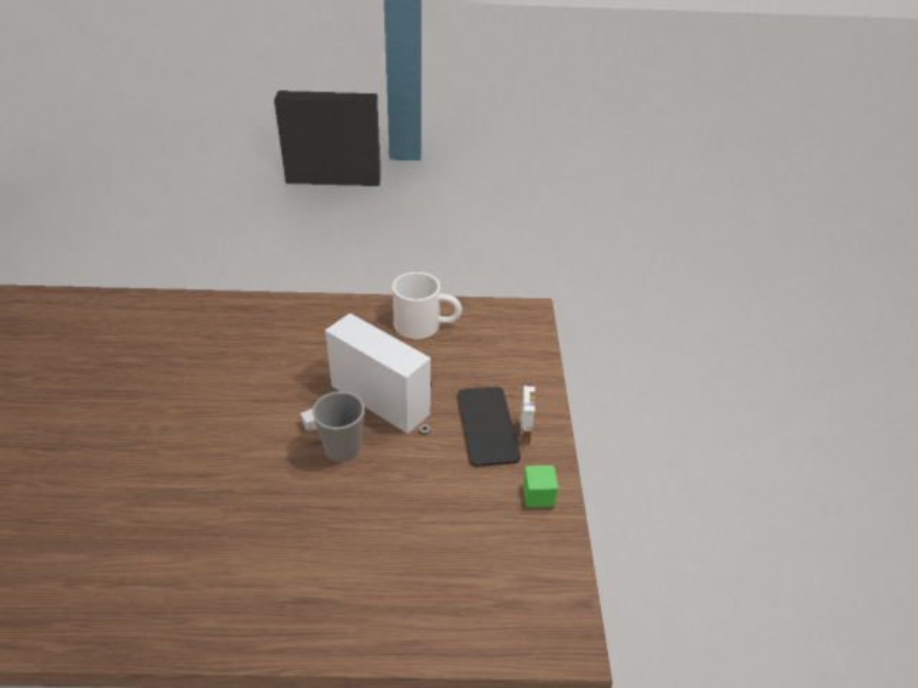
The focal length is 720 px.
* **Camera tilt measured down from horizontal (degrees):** 41
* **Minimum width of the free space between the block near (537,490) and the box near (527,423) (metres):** 0.067
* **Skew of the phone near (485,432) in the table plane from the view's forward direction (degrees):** 9
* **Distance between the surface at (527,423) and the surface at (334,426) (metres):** 0.260
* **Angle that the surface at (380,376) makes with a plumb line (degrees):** 0
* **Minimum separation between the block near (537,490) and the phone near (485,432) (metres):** 0.034
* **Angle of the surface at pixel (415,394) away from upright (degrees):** 0
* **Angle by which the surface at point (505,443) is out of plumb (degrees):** 90
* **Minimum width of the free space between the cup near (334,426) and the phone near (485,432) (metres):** 0.142
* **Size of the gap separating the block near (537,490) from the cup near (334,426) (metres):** 0.217
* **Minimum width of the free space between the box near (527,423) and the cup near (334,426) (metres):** 0.208
